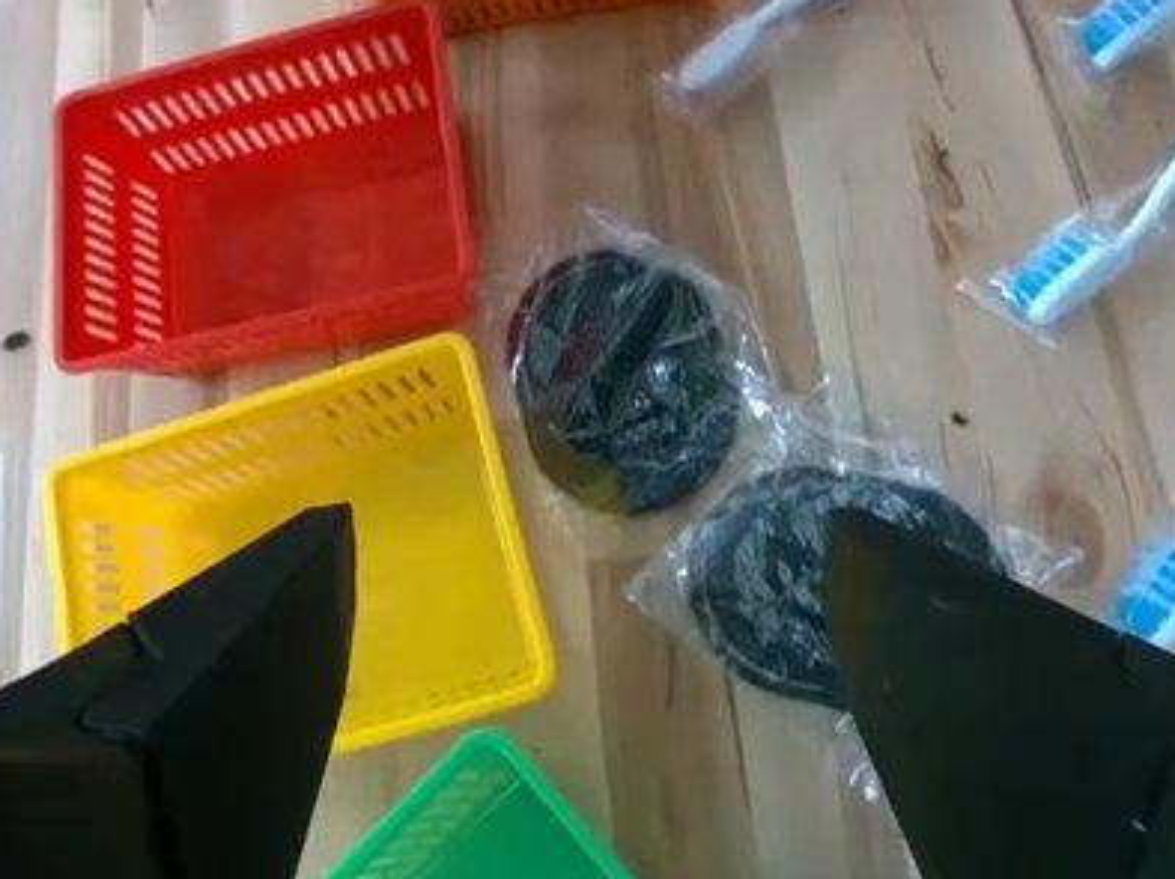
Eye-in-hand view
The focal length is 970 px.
Measured point to point, the green basket near 481,853 and the red basket near 263,216 are 255 millimetres apart.
Of the green basket near 481,853 and the red basket near 263,216, the more distant from the viewpoint is the red basket.
In reality, the red basket near 263,216 is 153 millimetres wide.
The yellow basket near 368,436 is at a depth of 347 millimetres.
